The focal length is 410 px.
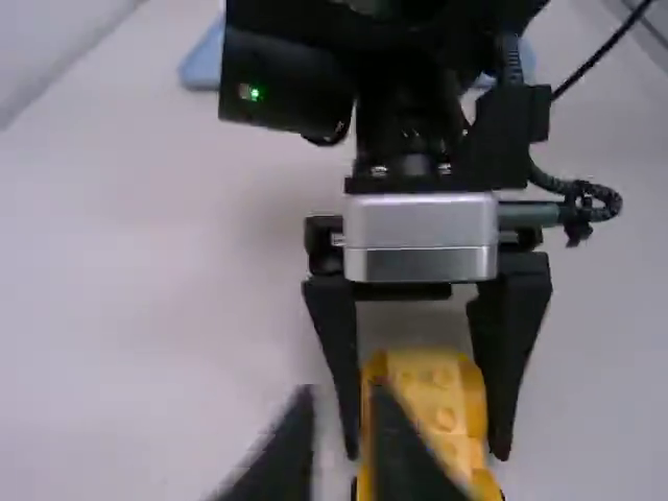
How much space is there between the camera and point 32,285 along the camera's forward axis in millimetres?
277

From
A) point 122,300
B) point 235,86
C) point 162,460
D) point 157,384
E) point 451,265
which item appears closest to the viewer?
point 451,265

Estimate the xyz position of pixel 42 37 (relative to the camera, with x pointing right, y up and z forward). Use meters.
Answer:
(-0.363, 0.263, 0.489)

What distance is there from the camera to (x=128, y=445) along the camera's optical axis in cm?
20.4

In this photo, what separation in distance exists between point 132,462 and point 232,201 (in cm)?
18.9

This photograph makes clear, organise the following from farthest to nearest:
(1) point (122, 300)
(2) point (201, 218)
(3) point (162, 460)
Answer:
(2) point (201, 218)
(1) point (122, 300)
(3) point (162, 460)

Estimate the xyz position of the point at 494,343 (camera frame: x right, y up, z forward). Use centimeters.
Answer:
(6.5, -3.8, 17.5)

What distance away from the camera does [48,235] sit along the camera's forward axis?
0.309 m

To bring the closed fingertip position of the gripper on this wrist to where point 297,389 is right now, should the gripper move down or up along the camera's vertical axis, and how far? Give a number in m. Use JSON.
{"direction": "down", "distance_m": 0.038}

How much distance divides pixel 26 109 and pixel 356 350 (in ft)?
1.608

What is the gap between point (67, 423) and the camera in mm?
213

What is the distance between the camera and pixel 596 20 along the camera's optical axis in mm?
498

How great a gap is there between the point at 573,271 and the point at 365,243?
0.186 meters

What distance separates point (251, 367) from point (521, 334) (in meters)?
0.142

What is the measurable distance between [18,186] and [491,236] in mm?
402

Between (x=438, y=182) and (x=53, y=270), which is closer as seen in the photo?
(x=438, y=182)

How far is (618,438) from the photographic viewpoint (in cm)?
19.2

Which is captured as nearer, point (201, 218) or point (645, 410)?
point (645, 410)

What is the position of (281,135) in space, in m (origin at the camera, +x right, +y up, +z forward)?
(-0.057, 0.110, 0.377)

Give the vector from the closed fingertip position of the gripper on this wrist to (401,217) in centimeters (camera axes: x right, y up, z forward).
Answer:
(1.8, 4.6, 3.6)

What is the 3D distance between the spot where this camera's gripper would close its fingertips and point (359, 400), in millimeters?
84

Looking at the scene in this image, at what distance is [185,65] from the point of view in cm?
46.9

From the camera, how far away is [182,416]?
21.1 cm

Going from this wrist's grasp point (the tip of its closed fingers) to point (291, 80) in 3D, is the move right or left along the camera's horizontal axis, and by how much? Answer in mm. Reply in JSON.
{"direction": "left", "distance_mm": 23}

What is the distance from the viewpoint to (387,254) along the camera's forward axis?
0.434ft

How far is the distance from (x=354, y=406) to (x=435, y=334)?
3.18 inches
